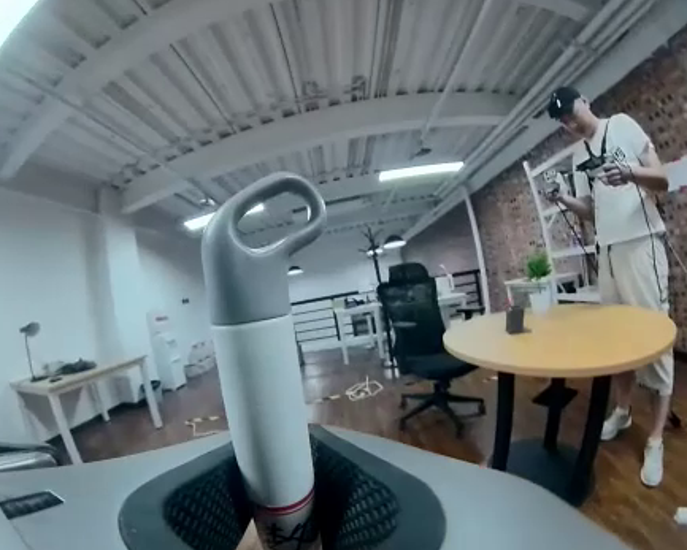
[request] Please report the distance between the lens and the surface at [216, 416]. In metres, please. Return JSON.
[reply] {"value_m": 2.40}
[request] The surface at [156, 240] — depth, in metres? Return JSON.
[reply] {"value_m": 4.09}
[request] For this image, determine the depth of the surface at [349, 200]. In metres, please. Return JSON.
[reply] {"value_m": 6.09}
[request] Please report the distance between the lens and the surface at [430, 100]. In metres, please. Return JSON.
[reply] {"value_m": 3.04}
[request] distance camera the surface at [91, 313]
In metres, please. Return JSON.
[reply] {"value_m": 2.33}
